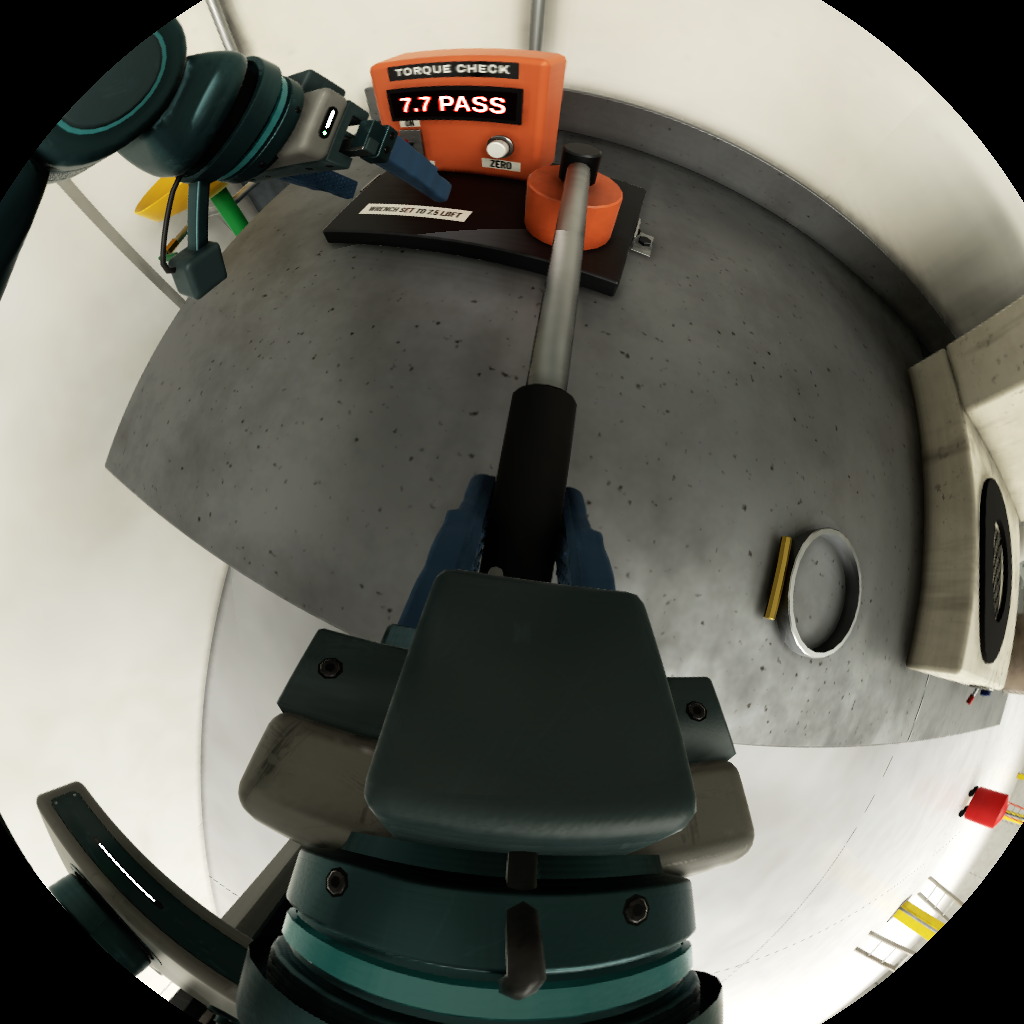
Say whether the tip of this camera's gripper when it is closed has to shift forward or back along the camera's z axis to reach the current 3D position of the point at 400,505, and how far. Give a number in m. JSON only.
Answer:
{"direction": "forward", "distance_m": 0.062}

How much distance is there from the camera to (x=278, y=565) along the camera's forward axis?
0.22m

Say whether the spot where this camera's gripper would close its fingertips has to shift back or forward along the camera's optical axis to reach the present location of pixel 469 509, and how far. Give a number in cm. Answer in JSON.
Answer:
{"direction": "back", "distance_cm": 3.7}

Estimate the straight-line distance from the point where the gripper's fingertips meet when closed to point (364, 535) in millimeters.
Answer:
122

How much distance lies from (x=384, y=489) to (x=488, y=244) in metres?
0.22

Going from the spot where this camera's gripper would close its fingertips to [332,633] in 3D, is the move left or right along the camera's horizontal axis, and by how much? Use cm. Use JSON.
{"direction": "left", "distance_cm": 4.1}

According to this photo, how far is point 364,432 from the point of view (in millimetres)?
238

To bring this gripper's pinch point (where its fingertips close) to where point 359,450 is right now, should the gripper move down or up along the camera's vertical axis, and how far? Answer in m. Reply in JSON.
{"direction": "up", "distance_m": 0.036}

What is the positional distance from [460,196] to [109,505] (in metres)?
1.05

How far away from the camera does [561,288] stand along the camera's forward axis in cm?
14.9

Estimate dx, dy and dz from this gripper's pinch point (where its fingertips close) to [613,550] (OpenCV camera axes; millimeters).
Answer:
(60, 32, 61)

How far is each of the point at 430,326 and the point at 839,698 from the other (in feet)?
1.65

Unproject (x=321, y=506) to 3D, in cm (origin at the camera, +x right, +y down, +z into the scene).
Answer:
(-13.3, -0.4, 22.9)

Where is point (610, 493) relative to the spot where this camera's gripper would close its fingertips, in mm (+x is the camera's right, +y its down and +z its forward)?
(60, -5, 67)

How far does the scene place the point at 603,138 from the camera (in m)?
0.32

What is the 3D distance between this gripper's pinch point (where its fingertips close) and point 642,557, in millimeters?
108

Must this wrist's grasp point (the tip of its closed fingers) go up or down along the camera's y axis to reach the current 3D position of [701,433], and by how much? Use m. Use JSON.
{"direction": "up", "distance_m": 0.053}

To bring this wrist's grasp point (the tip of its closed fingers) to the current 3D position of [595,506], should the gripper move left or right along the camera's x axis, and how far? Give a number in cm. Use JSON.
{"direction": "right", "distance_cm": 4.9}

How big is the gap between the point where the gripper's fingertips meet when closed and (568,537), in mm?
48

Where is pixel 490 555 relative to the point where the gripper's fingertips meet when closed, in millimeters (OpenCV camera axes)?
(-14, 23, -40)
